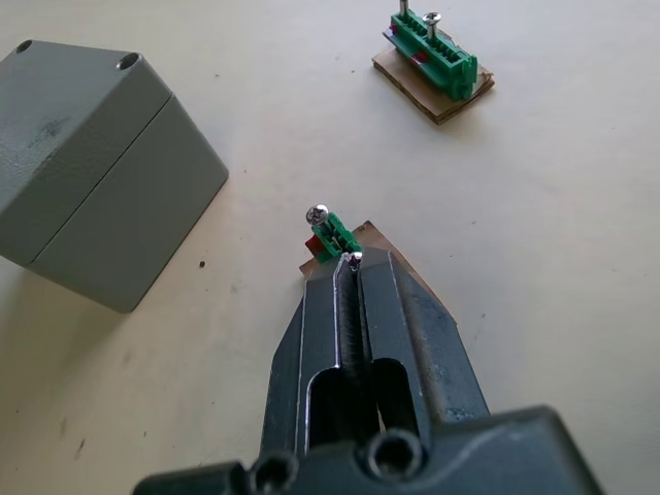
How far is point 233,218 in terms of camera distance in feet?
0.527

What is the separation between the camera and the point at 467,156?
13.9 centimetres

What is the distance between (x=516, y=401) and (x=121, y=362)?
0.128 metres

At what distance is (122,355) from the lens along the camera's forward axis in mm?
143

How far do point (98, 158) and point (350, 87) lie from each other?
103 millimetres

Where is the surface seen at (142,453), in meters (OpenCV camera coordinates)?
(-0.058, 0.065, 0.124)

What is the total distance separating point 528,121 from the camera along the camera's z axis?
0.143 metres

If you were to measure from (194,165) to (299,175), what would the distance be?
0.133ft

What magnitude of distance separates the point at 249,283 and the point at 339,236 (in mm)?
50

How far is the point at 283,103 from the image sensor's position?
0.597ft

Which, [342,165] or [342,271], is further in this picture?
[342,165]

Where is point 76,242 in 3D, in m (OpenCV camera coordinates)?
(-0.080, 0.000, 0.125)

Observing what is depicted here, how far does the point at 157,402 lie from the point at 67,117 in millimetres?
94

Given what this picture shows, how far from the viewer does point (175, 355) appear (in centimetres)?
13.7

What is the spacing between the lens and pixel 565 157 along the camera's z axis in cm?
13.3

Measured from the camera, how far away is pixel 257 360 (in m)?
0.128

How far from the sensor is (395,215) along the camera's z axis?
0.134m

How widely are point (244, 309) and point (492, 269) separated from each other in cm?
8.0

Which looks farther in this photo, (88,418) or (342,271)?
(88,418)

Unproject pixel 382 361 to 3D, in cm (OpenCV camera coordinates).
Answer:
(0.8, 1.9, 6.4)

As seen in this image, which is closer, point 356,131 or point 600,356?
point 600,356
